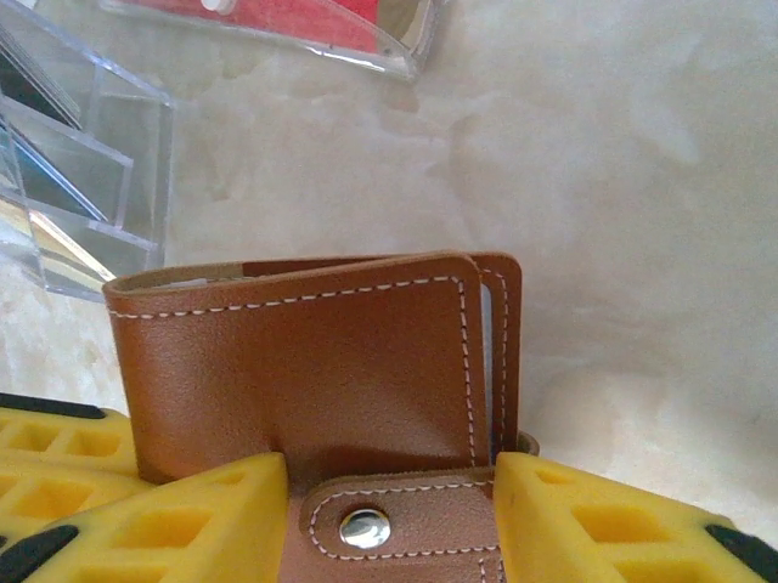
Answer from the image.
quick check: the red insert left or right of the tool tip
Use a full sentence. To reach the red insert, the hand has to go left.
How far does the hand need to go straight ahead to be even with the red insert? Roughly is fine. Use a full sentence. To be level with the red insert, the gripper must still advance 9 centimeters.
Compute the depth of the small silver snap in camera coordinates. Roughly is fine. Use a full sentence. Measured from the camera, the small silver snap is 9 centimeters away.
